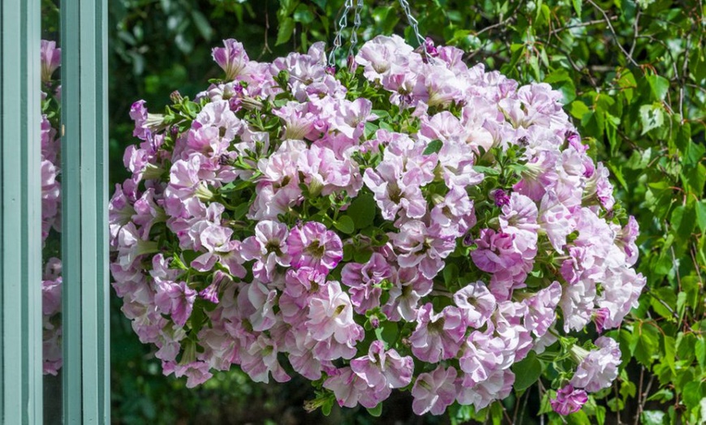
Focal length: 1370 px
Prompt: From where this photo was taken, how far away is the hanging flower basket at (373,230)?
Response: 1.56m

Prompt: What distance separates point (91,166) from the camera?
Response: 1.49m

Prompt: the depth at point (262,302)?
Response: 1.55m

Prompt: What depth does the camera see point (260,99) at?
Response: 1.69m

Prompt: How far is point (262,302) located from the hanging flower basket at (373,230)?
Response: 0.15m

